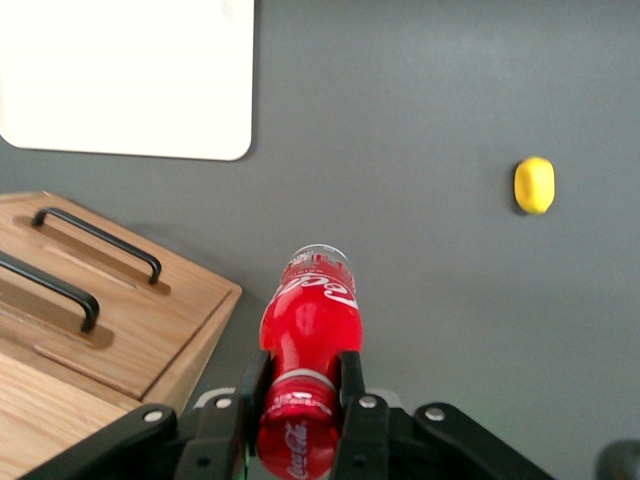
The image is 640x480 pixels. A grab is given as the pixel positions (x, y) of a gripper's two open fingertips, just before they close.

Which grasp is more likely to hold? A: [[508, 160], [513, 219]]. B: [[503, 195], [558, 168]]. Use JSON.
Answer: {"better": "B", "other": "slips"}

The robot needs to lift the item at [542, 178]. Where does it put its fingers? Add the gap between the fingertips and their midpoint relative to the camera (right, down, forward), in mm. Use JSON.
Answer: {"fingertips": [[505, 184], [557, 186]], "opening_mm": 79, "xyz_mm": [310, -83, 574]}

